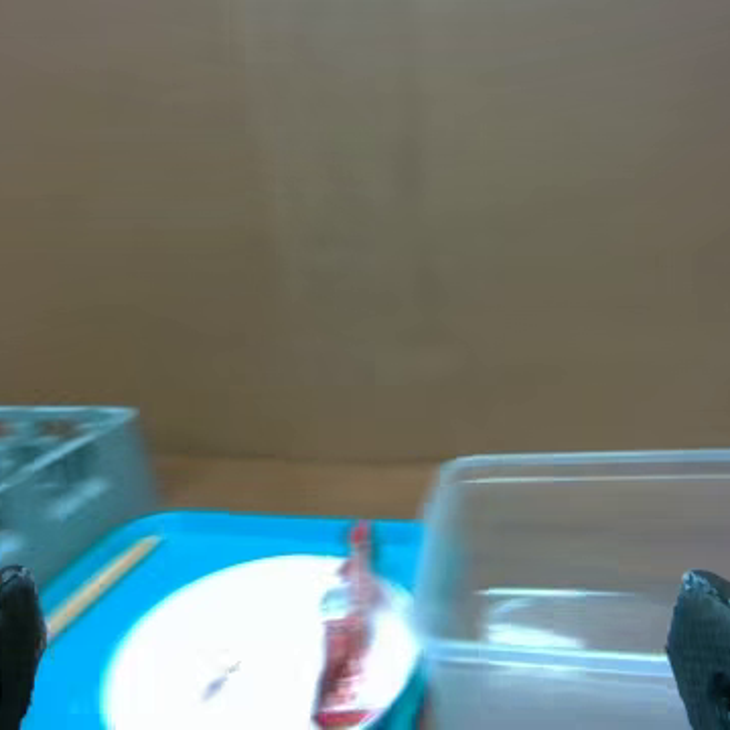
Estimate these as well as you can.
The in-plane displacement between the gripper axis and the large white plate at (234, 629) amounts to 8.2 cm to the left and 27.8 cm down.
